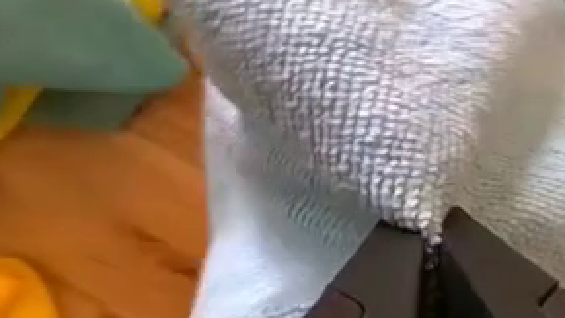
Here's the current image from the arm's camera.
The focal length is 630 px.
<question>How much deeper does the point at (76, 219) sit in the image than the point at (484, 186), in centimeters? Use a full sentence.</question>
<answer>The depth of the point at (76, 219) exceeds that of the point at (484, 186) by 25.6 cm.</answer>
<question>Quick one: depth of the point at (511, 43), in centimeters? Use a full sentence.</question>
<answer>Seen from the camera, the point at (511, 43) lies at a depth of 11.7 cm.</answer>
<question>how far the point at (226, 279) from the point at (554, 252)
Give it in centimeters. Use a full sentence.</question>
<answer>The direct distance between the point at (226, 279) and the point at (554, 252) works out to 6.3 cm.</answer>
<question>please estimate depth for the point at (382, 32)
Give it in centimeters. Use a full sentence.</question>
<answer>The camera sees the point at (382, 32) at a depth of 10.5 cm.</answer>
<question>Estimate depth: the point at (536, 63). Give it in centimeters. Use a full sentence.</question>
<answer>In camera coordinates, the point at (536, 63) has a depth of 12.1 cm.</answer>
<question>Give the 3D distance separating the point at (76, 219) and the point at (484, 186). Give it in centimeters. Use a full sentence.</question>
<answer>The direct distance between the point at (76, 219) and the point at (484, 186) works out to 29.7 cm.</answer>
